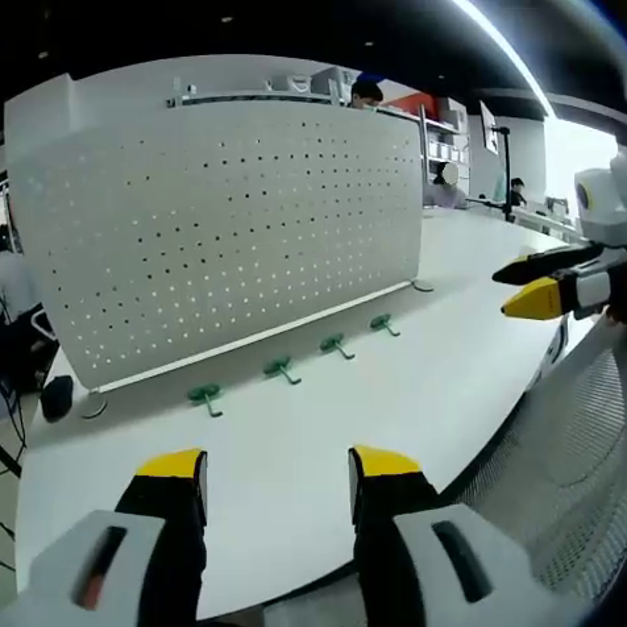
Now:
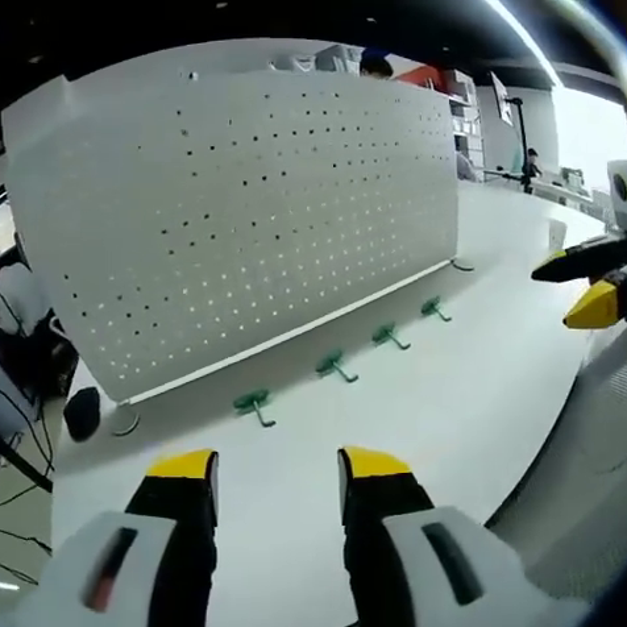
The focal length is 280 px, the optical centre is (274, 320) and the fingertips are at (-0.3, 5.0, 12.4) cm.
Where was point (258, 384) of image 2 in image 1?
[210, 380]
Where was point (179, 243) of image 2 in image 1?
[157, 250]
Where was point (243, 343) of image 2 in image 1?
[202, 344]
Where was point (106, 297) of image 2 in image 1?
[86, 293]
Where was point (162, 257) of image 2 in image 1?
[141, 261]
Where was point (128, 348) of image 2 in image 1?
[102, 340]
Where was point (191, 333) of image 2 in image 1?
[158, 332]
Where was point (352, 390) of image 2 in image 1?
[296, 391]
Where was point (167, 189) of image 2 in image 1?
[156, 201]
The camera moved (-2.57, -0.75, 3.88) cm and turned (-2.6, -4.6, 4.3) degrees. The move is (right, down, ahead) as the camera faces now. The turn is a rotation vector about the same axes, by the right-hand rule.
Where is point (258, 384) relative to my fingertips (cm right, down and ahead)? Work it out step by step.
In image 1: (210, 380)
Lens distortion: too large to triangulate
Depth ≈ 34.8 cm
Right of the camera = (x - centre x) × depth / focal length = (258 - 274) × 34.8 / 280 = -2.0 cm
Down from the camera = (y - centre y) × depth / focal length = (384 - 320) × 34.8 / 280 = 8.0 cm
Offset = (right, down, depth) - fingertips = (-2.0, 8.0, 34.8) - (-0.3, 5.0, 12.4) = (-1.7, 3.0, 22.4) cm
Is that point where the fingertips would close? no
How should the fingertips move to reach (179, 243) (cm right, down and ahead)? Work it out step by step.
In image 1: (157, 250)
Lens distortion: small
Corrected for the turn = (157, 250) rotated by (2.6, 4.6, -4.3) degrees = (176, 247)
Shift in y = 247 - 243 = 4 px, too small to triangulate
Depth ≈ 29.3 cm
Right of the camera ≈ -10.7 cm
Down from the camera ≈ -8.7 cm
Offset = (right, down, depth) - fingertips = (-10.7, -8.7, 29.3) - (-0.3, 5.0, 12.4) = (-10.4, -13.7, 16.9) cm
Is that point where the fingertips would close? no
